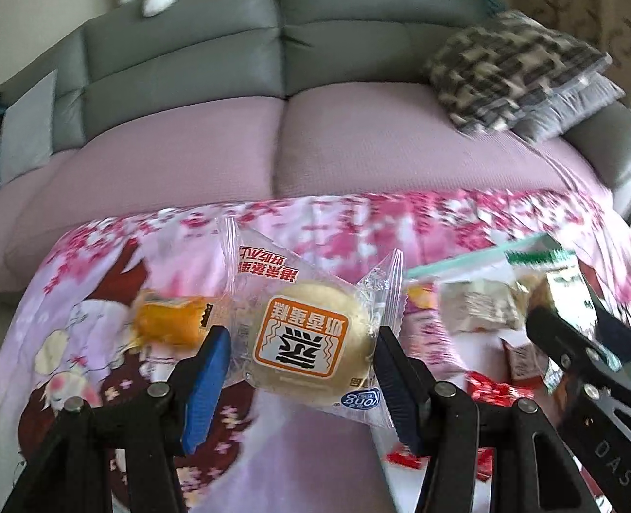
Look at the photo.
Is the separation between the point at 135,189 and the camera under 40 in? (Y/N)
Y

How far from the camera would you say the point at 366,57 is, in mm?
743 mm

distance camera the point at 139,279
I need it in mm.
313 mm

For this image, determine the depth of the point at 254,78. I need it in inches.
31.1 in

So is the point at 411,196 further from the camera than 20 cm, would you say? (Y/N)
Y

